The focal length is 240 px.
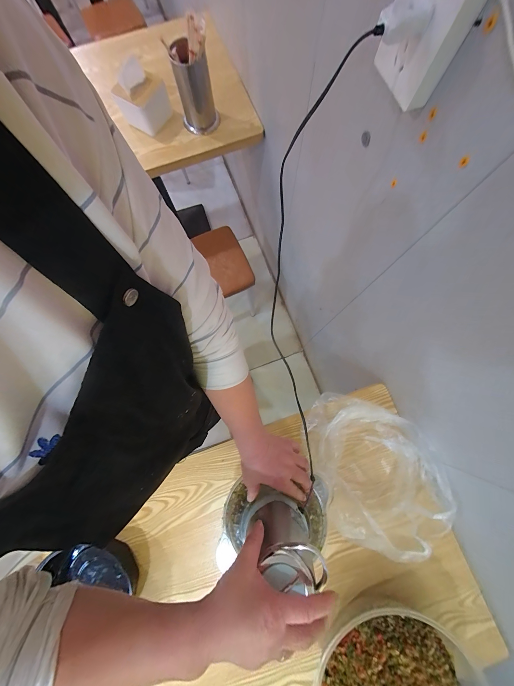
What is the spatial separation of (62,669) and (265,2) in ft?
3.751

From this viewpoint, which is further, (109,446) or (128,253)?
(109,446)

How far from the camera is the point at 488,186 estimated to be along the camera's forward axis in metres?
0.253

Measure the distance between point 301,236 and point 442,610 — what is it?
1.051m

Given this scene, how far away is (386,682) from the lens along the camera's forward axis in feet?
1.325

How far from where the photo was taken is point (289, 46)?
0.541 metres

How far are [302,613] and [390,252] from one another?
1.889 ft

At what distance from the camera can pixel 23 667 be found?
199mm

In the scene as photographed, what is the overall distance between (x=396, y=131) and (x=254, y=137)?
0.633m

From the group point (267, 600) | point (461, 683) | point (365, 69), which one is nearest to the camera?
point (267, 600)

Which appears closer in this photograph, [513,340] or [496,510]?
[513,340]

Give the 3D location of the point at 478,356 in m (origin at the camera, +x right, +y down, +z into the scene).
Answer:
(0.396, 0.024, 0.421)

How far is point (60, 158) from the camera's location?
124 millimetres

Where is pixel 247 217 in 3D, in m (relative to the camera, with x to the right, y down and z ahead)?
(-0.060, -0.815, 1.538)

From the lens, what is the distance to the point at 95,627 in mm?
229

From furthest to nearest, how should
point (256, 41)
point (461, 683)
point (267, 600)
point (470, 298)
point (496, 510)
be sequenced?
point (256, 41) > point (496, 510) > point (461, 683) > point (470, 298) > point (267, 600)

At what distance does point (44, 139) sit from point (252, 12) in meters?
0.932

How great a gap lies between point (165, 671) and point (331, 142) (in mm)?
799

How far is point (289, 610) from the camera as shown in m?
0.250

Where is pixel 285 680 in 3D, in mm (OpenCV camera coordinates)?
(59, 701, 491)

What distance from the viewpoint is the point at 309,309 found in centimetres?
97.8

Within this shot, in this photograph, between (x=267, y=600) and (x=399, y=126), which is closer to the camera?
(x=267, y=600)

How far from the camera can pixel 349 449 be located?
0.573 metres
